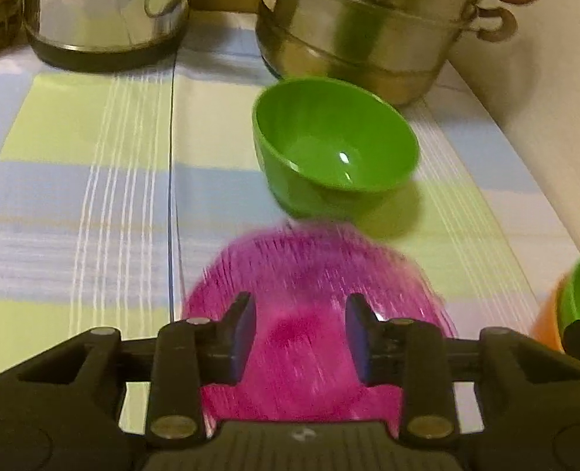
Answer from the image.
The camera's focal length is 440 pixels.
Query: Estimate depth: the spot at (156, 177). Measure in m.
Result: 0.398 m.
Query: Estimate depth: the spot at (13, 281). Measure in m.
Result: 0.295 m.
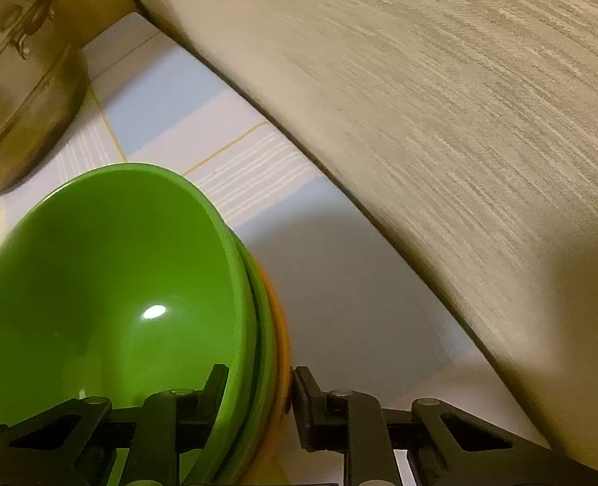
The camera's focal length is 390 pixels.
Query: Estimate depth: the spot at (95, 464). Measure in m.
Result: 0.064 m.
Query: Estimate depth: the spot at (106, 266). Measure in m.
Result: 0.170 m.
